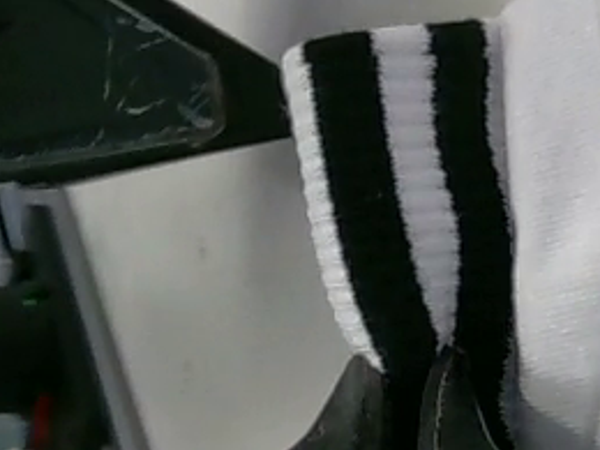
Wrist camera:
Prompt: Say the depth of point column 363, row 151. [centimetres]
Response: 13.5 centimetres

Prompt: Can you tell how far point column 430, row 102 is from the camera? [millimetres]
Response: 136 millimetres

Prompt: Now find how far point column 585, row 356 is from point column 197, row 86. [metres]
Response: 0.075 metres

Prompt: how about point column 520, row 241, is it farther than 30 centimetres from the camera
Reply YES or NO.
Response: NO

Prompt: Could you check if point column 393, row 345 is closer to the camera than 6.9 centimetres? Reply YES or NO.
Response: NO

